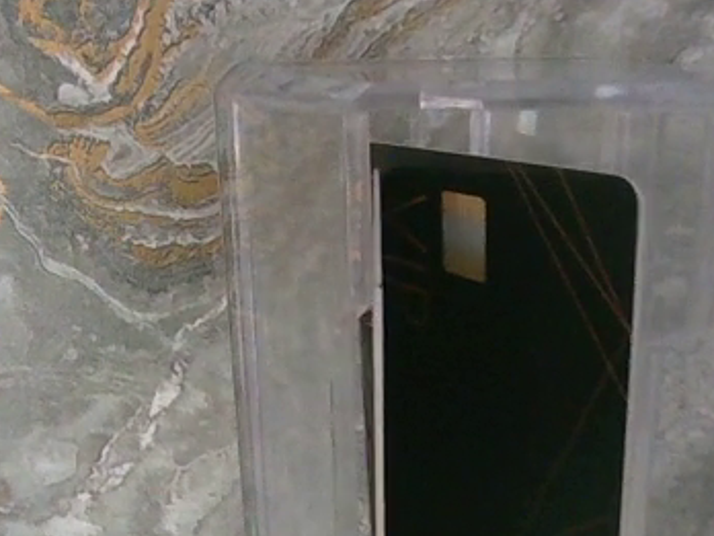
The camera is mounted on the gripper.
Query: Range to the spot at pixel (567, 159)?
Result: 13.2 cm.
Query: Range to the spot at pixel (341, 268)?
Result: 13.4 cm.
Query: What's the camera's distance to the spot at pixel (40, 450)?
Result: 13.9 cm.
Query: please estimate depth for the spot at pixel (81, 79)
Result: 12.4 cm.
